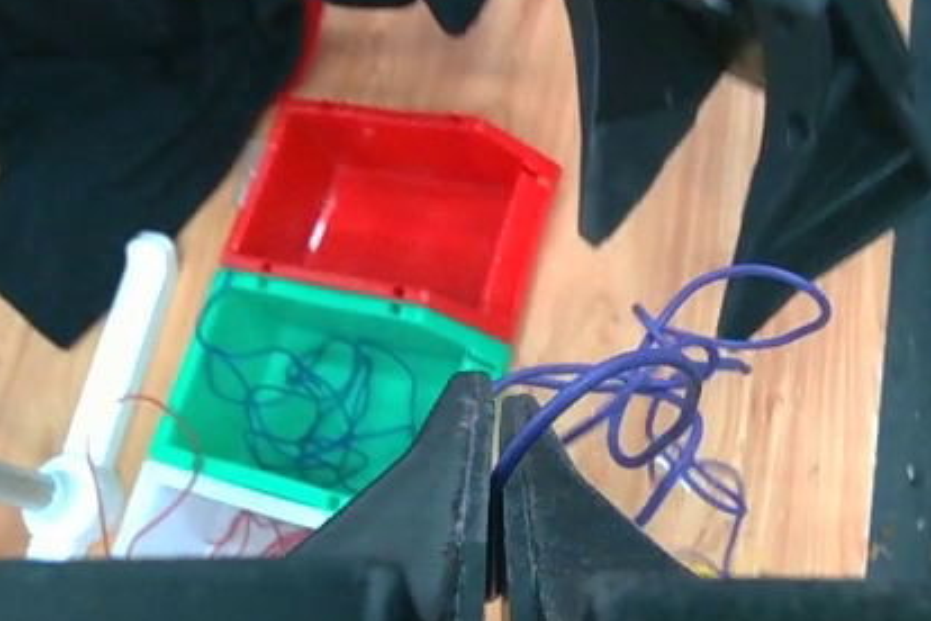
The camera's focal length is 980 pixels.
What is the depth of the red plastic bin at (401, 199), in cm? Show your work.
True span ≈ 18.2 cm
Edges: (260, 166), (538, 243)
Span in pixels = √((538 − 260)² + (243 − 166)²) = 288 px
Distance from the camera = focal length × true span / span in pixels = 980 × 18.2 / 288 = 61.9 cm
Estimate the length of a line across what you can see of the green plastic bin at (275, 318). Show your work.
True span ≈ 12.2 cm
Edges: (293, 503), (370, 297)
Span in pixels = √((370 − 293)² + (503 − 297)²) = 220 px
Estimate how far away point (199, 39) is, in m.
0.671
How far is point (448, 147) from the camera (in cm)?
61.0
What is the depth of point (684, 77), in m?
0.338
